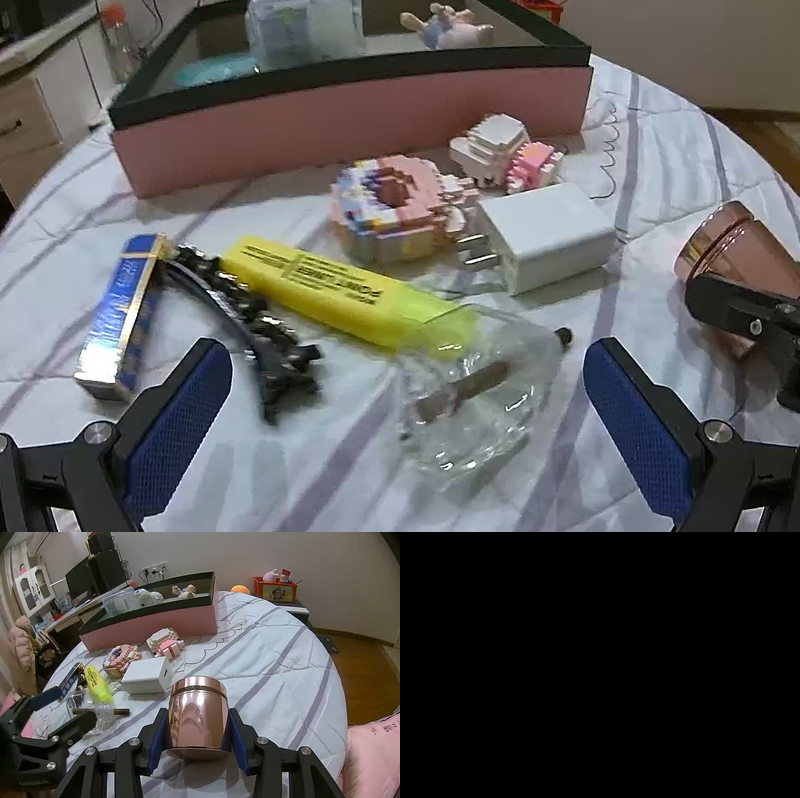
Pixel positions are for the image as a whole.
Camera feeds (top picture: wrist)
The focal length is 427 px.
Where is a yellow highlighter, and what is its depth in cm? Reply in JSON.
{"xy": [338, 288], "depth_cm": 15.1}
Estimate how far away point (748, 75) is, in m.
1.68
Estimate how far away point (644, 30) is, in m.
1.46
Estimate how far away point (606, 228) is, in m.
0.16
